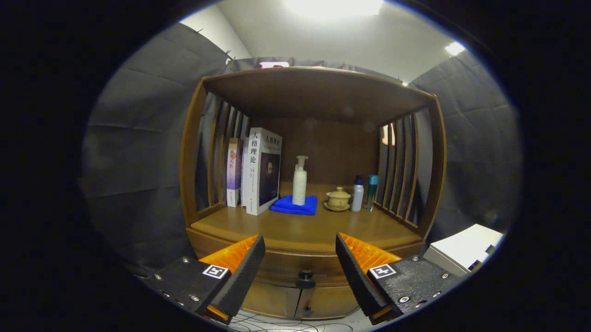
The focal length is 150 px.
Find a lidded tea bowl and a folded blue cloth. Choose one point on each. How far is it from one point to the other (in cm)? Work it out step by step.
Lidded tea bowl: at (338, 199), depth ≈ 45.9 cm
Folded blue cloth: at (293, 209), depth ≈ 44.2 cm
Difference in the image plane ≈ 14.4 cm
Depth difference = 45.9 - 44.2 = 1.7 cm
Distance = √(difference in the image plane² + depth difference²) = √(14.4² + 1.7²) = 14.5 cm
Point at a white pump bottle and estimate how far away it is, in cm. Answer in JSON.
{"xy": [299, 182], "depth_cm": 48.2}
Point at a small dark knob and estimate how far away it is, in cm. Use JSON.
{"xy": [304, 275], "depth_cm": 23.5}
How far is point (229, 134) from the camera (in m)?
0.417
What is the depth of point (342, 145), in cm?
57.7
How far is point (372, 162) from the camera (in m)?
0.574
